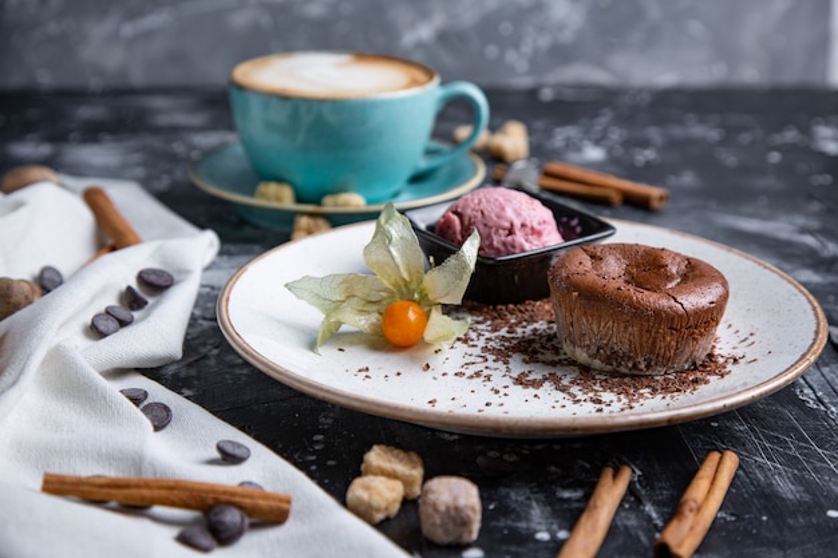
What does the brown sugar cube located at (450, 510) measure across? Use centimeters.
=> 2.2 cm
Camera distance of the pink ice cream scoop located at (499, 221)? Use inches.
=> 28.2 in
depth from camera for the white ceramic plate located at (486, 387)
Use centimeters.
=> 62.9 cm
